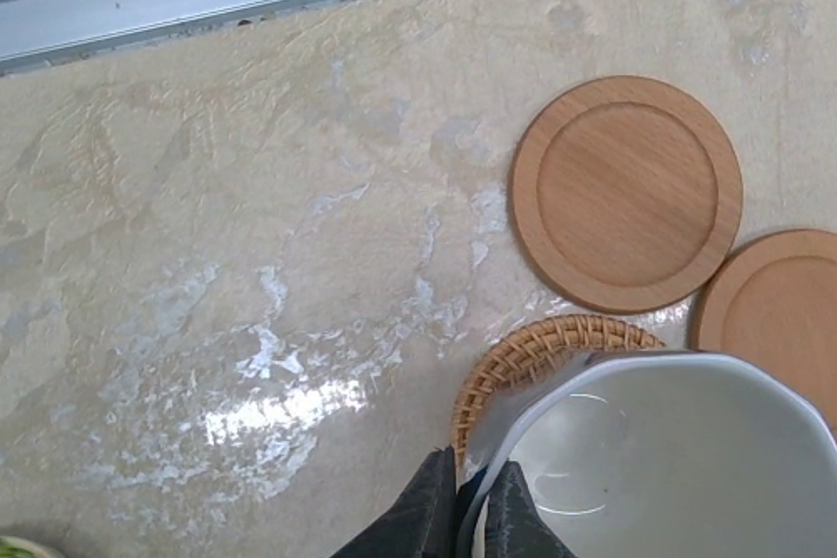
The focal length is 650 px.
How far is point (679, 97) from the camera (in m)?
0.248
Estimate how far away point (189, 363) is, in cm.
24.0
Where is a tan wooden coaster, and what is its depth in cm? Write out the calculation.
Location: (625, 169)
Edge pixels: (626, 77), (626, 313)
Apparent size = 313 - 77 = 236 px
Physical size ≈ 8.9 cm
Distance from the camera = focal length × physical size / apparent size = 650 × 8.9 / 236 = 24.5 cm
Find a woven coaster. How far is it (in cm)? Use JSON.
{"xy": [540, 346], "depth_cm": 24.6}
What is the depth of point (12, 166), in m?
0.234
